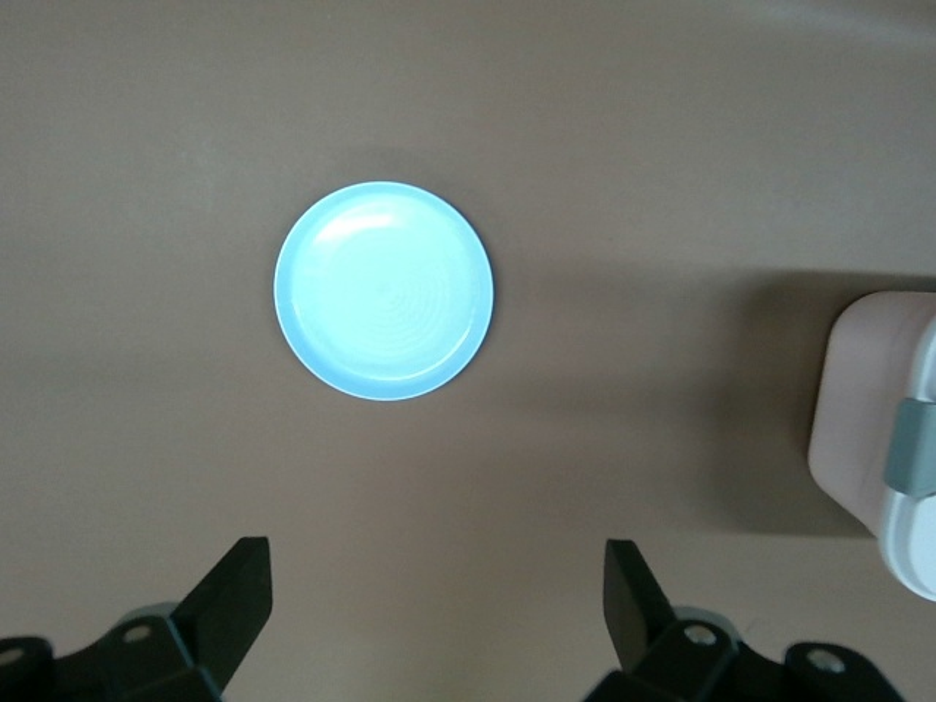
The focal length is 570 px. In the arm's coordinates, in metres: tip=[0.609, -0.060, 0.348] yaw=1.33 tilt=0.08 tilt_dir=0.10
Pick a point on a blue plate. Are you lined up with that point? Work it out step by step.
Blue plate: pixel (382, 284)
Going straight down, the gripper lands at: (450, 364)
Offset right in the picture ≈ -0.057 m
Offset up in the picture ≈ 0.072 m
Picture right, in the arm's axes = (cos(yaw), sin(yaw)) = (cos(1.33), sin(1.33)) = (0.238, 0.971)
Picture up, in the arm's axes = (-sin(yaw), cos(yaw)) = (-0.971, 0.238)
Move = offset right · picture right + offset up · picture up = -0.057 · (0.238, 0.971) + 0.072 · (-0.971, 0.238) = (-0.083, -0.038) m
New position = tip + move = (0.609, -0.060) + (-0.083, -0.038) = (0.526, -0.098) m
Distance to move = √((-0.083)² + (-0.038)²) = 0.091 m
Lined up (within 0.02 m)? 0.091 ≥ 0.02, so no
